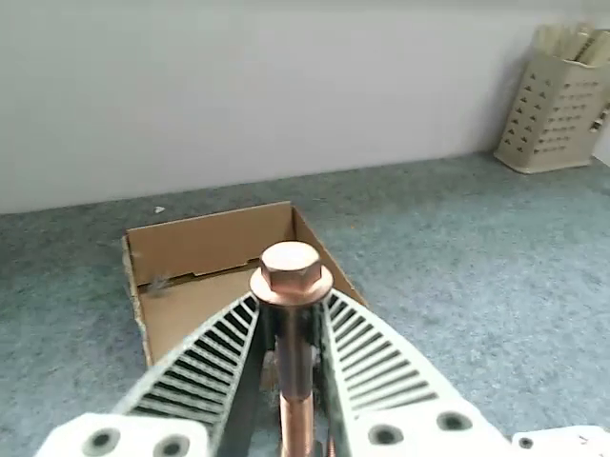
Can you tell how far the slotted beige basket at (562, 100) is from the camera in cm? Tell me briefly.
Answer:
Roughly 55.2 centimetres.
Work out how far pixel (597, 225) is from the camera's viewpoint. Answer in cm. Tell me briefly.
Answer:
Maybe 52.8 centimetres.
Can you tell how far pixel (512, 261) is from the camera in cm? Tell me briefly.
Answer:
45.5 centimetres, roughly.
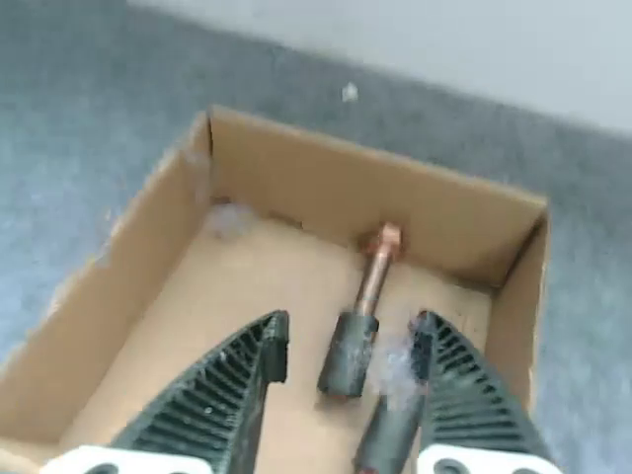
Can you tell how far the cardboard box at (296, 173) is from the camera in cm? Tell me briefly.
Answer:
Roughly 20.1 centimetres.
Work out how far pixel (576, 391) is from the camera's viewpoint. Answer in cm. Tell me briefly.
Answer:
Maybe 18.9 centimetres.
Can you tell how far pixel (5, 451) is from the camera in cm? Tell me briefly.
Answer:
12.3 centimetres, roughly.
